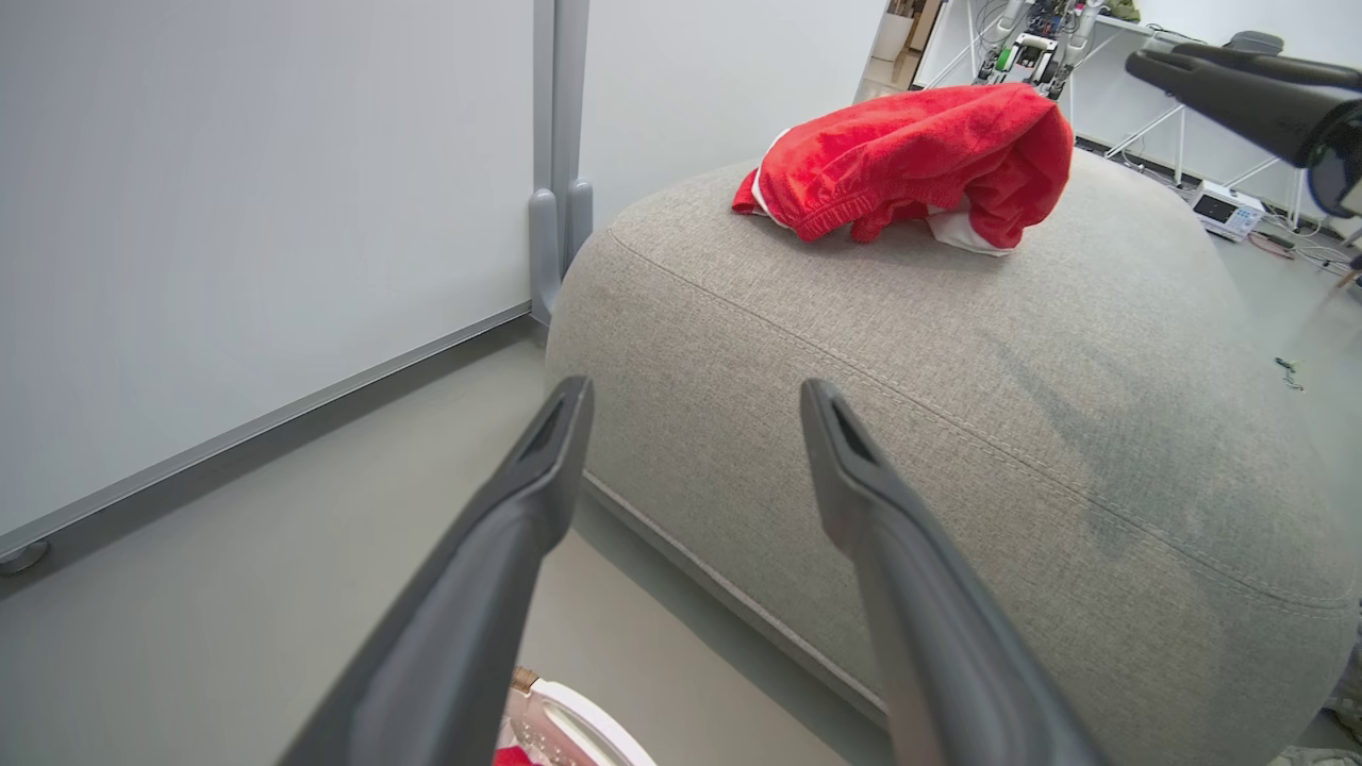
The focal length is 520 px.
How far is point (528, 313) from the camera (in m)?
0.758
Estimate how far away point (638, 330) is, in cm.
37.5
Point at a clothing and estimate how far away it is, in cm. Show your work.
Location: (910, 152)
Edge pixels: (766, 153), (1069, 171)
Size in pixels = √((1069 − 766)² + (171 − 153)²) = 304 px
Actual size ≈ 19.4 cm
Distance from the camera = focal length × actual size / size in pixels = 520 × 19.4 / 304 = 33.2 cm
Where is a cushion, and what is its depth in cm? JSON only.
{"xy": [1057, 379], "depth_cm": 30.5}
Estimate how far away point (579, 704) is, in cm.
28.8
